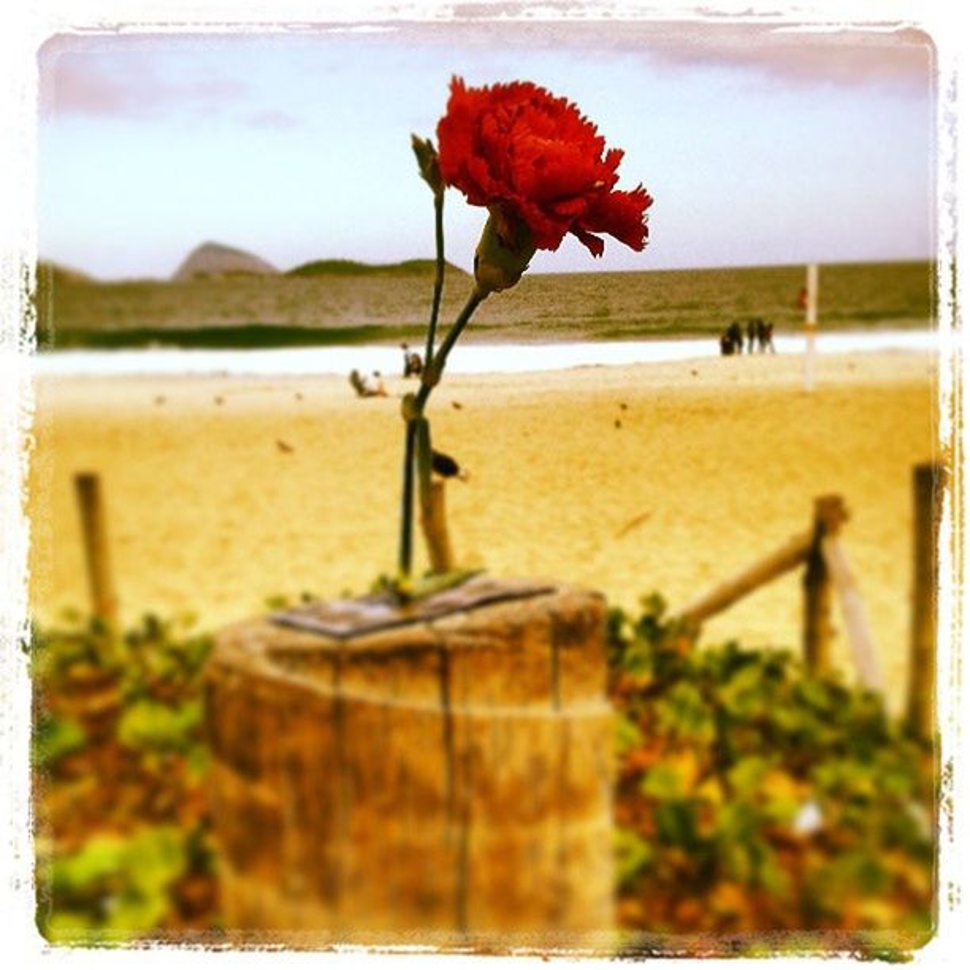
What's the z-distance of the red carnation from the camera in cm? Answer in a sentence.
=> The camera is separated from the red carnation by 51.4 cm.
